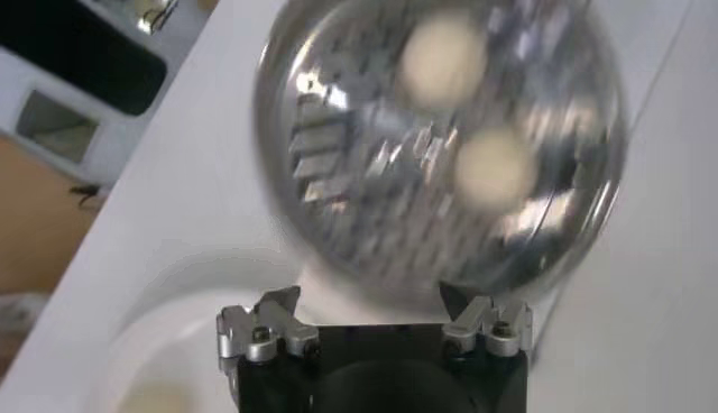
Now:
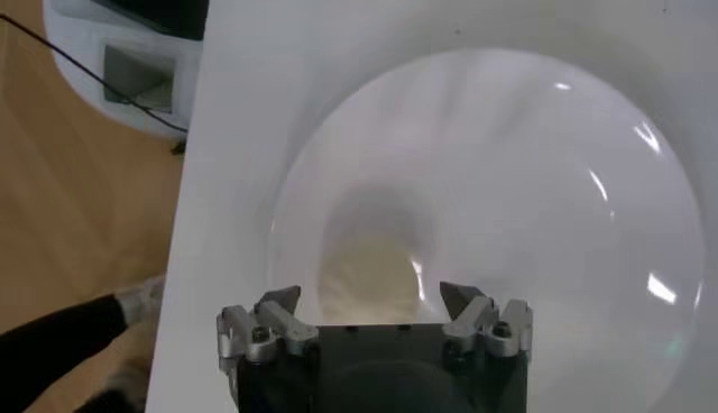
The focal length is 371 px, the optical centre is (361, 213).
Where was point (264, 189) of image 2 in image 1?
[102, 333]
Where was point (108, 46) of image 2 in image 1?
[35, 91]
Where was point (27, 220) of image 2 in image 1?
out of view
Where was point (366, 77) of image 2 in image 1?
[193, 280]
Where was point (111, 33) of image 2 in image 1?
[40, 80]
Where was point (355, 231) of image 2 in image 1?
[156, 376]
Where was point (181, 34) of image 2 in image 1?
[110, 105]
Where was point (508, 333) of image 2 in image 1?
on the gripper
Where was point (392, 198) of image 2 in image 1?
[187, 360]
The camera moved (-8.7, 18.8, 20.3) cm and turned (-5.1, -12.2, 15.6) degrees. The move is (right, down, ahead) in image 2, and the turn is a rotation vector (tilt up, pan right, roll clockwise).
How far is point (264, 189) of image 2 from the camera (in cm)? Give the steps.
Same point in image 1: (102, 333)
Lens distortion: small
Corrected for the turn = (102, 333) rotated by (5.1, 12.2, -15.6) degrees = (241, 334)
Disparity in y = 334 - 189 = 145 px
Pixels from centre = 334 - 213 = 121 px
Depth = (focal length * move down - pixels from centre * move ahead) / disparity = (371 * 18.8 - 121 * 20.3) / 145 = (6974.8 - 2456.3) / 145 = 4518.5 / 145 = 31.2 cm
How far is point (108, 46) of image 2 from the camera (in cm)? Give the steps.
Same point in image 1: (35, 91)
Lens distortion: small
Corrected for the turn = (35, 91) rotated by (5.1, 12.2, -15.6) degrees = (128, 147)
Disparity in y = 147 - 46 = 101 px
Pixels from centre = 147 - 213 = -66 px
Depth = (focal length * move down - pixels from centre * move ahead) / disparity = (371 * 18.8 - (-66) * 20.3) / 101 = (6974.8 - (-1339.8)) / 101 = 8314.6 / 101 = 82.3 cm
